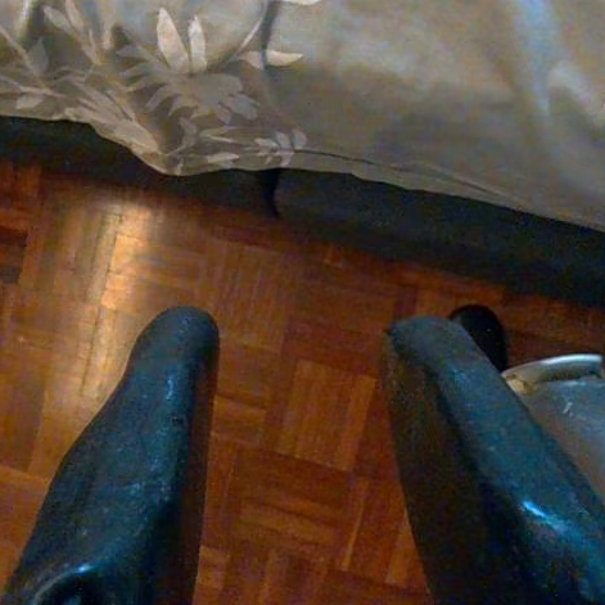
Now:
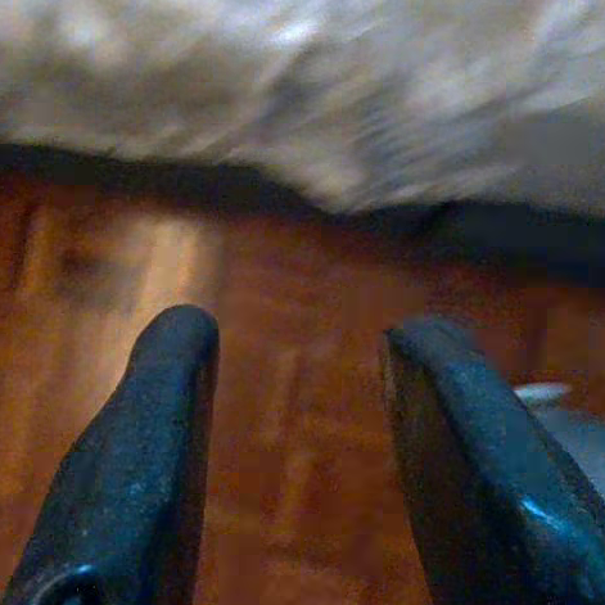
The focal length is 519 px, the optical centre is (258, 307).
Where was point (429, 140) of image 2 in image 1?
[200, 100]
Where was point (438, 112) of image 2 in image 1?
[192, 69]
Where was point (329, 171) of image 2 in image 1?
[133, 131]
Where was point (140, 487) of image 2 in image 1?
on the gripper
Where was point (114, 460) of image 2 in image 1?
on the gripper
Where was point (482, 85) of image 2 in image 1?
[223, 42]
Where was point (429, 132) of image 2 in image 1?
[196, 91]
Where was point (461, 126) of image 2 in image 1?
[219, 85]
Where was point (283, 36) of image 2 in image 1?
out of view
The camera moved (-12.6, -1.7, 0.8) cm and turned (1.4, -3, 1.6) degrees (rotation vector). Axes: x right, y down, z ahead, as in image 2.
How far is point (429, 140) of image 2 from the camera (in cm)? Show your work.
Match in image 1: (200, 100)
Lens distortion: small
Corrected for the turn = (200, 100) rotated by (-1.4, 3, -1.6) degrees = (222, 117)
Parallax in x = 222 − 429 = -207 px
Pixels from centre = 222 − 258 = -36 px
Depth = (focal length × move right − pixels from centre × move ahead) ÷ parallax = (519 × (-12.6) − (-36) × 0.8) ÷ (-207) = (-6539.4 − (-28.8)) ÷ (-207) = -6510.6 ÷ (-207) = 31.5 cm
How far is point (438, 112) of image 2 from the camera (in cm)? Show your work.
Match in image 1: (192, 69)
Lens distortion: small
Corrected for the turn = (192, 69) rotated by (-1.4, 3, -1.6) degrees = (214, 87)
Parallax in x = 214 − 438 = -224 px
Pixels from centre = 214 − 258 = -44 px
Depth = (focal length × move right − pixels from centre × move ahead) ÷ parallax = (519 × (-12.6) − (-44) × 0.8) ÷ (-224) = (-6539.4 − (-35.2)) ÷ (-224) = -6504.2 ÷ (-224) = 29.0 cm
